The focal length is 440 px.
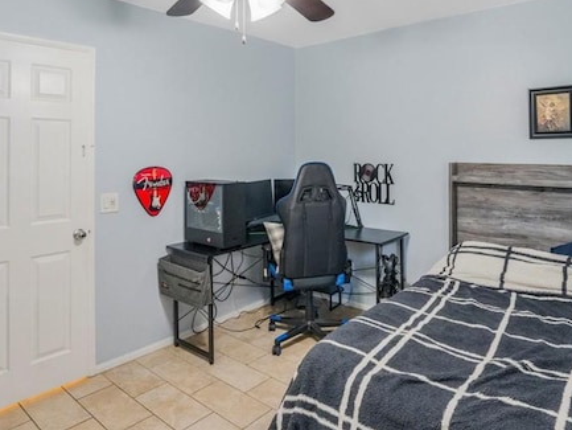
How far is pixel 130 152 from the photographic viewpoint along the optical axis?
2.89 m

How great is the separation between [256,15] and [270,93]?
6.17 ft

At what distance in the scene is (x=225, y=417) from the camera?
90.6 inches

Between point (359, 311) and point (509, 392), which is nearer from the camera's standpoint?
point (509, 392)

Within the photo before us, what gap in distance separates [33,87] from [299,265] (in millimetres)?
1845

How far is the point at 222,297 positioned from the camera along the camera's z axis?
3.58 m

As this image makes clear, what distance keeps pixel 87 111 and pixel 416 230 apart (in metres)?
2.44

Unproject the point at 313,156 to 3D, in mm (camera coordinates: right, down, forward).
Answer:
(257, -529, 4037)

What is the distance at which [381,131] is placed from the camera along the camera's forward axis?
141 inches

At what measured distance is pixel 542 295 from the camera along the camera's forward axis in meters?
2.21

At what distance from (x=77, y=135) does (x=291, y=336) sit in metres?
1.88

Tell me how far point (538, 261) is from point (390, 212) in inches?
52.4

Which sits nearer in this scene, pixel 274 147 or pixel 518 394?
pixel 518 394

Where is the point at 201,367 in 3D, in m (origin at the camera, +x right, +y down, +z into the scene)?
(-0.55, 1.00, 2.86)

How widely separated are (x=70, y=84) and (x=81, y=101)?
0.35 ft

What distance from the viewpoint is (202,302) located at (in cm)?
277

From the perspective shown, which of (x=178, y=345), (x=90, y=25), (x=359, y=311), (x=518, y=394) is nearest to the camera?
(x=518, y=394)

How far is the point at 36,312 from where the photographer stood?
2.52 meters

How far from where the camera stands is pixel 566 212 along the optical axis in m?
2.70

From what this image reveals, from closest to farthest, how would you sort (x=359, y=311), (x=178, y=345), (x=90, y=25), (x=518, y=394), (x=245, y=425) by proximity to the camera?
1. (x=518, y=394)
2. (x=245, y=425)
3. (x=90, y=25)
4. (x=178, y=345)
5. (x=359, y=311)

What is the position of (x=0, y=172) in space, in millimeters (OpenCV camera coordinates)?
(-1497, -220, 2339)

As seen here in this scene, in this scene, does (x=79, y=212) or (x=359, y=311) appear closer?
(x=79, y=212)

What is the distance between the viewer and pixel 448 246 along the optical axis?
321 centimetres
